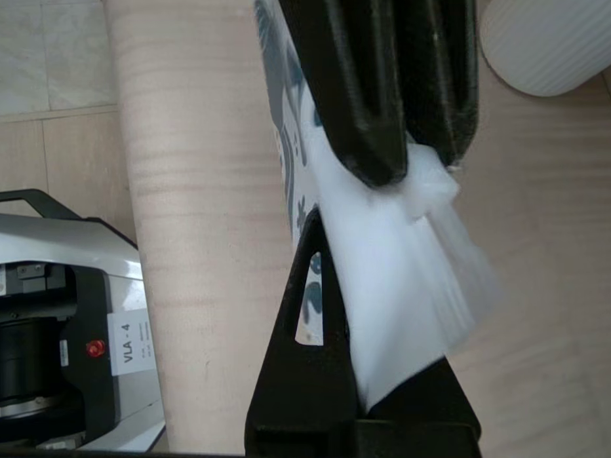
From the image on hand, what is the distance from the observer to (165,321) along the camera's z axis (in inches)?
9.84

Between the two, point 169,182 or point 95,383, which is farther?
point 95,383

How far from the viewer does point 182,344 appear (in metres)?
0.244

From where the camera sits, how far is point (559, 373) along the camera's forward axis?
0.260 metres

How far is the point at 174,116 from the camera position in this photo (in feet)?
0.914

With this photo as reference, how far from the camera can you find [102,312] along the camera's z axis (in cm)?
73.9

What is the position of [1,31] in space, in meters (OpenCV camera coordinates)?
(-0.850, -0.552, 1.170)

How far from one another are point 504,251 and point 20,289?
830mm

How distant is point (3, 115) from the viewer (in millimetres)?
1103

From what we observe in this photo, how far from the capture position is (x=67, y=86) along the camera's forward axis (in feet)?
3.749

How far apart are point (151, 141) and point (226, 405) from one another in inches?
6.74

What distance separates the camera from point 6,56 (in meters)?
1.150

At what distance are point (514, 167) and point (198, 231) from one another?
0.223m

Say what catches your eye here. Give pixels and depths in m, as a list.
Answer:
- white ribbed mug (569, 40): 0.264 m

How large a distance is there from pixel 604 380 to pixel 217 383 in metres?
0.238

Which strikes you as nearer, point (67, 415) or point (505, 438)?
point (505, 438)

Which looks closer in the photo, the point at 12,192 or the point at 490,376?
the point at 490,376

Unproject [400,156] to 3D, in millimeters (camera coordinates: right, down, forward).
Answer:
(16, -12, 70)
